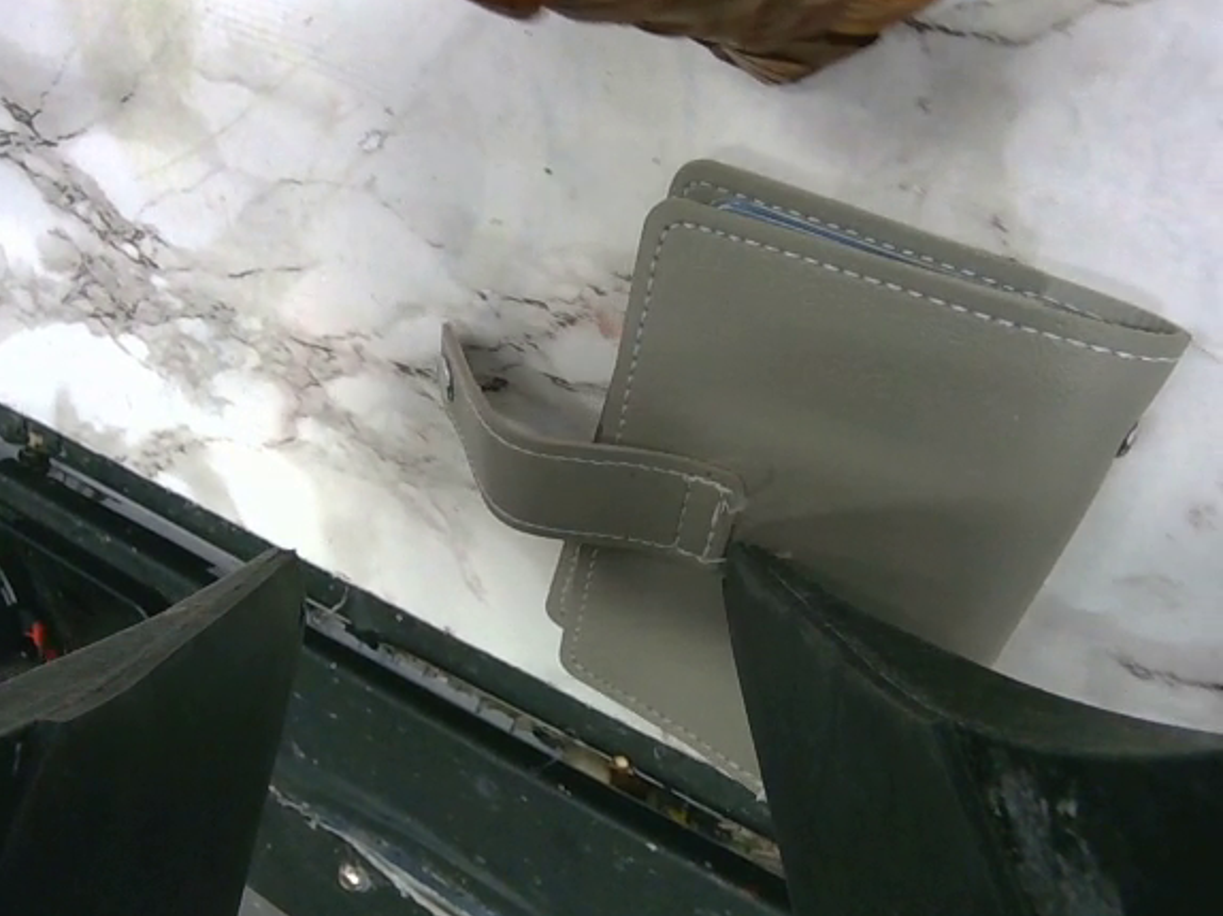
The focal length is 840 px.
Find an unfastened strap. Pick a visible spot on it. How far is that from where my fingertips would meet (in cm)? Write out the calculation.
Where the fingertips would meet: pixel (512, 568), depth ~ 14.9 cm
Unfastened strap: pixel (574, 476), depth ~ 15.1 cm
Forward = object depth - fingertip depth = 15.1 - 14.9 = 0.2 cm
Right of the fingertips ~ 1.1 cm
Down from the fingertips ~ -1.6 cm
Straight-line distance = sqrt(forward**2 + right**2 + down**2) = sqrt(0.2**2 + 1.1**2 + (-1.6)**2) = 2.0 cm
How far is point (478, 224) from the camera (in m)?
0.17
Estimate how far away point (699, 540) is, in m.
0.15
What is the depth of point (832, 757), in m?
0.10
